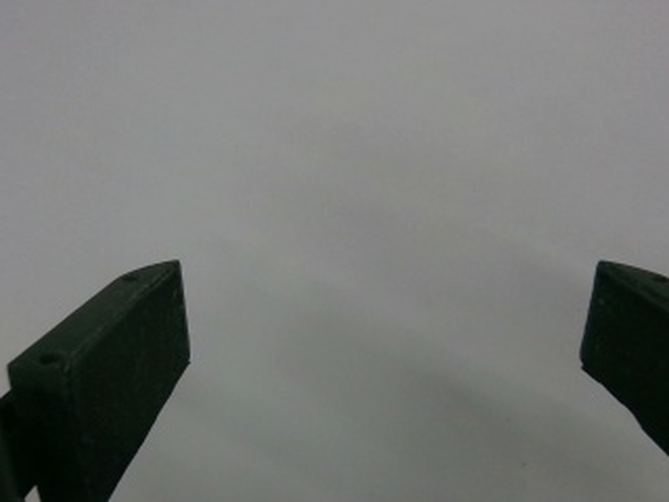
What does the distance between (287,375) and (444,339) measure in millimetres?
48

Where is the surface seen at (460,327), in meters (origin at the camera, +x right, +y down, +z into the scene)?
(0.039, 0.023, 0.138)

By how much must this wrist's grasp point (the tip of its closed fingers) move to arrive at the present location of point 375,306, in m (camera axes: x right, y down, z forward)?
(0.001, 0.011, 0.030)

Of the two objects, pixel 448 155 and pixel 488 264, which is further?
pixel 448 155

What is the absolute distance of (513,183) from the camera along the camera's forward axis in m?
0.17

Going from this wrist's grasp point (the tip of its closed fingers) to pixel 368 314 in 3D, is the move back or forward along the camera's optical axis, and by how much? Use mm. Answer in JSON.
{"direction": "forward", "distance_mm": 28}

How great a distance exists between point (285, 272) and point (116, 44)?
0.15 meters

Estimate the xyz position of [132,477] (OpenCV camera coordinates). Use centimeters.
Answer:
(-5.1, 5.8, 11.6)

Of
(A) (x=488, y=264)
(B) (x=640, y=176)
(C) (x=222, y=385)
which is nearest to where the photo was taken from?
(C) (x=222, y=385)

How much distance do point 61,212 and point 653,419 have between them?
0.18 m

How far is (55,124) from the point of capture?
0.18m

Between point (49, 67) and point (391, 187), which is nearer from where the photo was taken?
point (391, 187)

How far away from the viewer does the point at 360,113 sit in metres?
0.19

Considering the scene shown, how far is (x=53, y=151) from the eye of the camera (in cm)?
17.5

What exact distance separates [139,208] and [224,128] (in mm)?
47

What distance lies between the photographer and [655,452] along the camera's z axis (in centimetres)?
11.9

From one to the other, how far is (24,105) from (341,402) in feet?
0.58

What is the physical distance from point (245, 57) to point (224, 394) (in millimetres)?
151

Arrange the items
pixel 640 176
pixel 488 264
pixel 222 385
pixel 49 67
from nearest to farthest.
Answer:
1. pixel 222 385
2. pixel 488 264
3. pixel 640 176
4. pixel 49 67

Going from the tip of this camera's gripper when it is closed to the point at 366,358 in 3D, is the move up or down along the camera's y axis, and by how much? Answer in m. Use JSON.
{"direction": "down", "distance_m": 0.025}

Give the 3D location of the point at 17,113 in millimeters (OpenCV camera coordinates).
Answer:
(-128, -56, 186)

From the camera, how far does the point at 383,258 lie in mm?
151

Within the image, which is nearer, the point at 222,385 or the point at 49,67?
the point at 222,385

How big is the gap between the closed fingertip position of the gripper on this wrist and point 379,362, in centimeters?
3.3

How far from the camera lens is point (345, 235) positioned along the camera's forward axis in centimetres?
15.6

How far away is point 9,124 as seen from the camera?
18.3 centimetres

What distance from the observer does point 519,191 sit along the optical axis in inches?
6.58
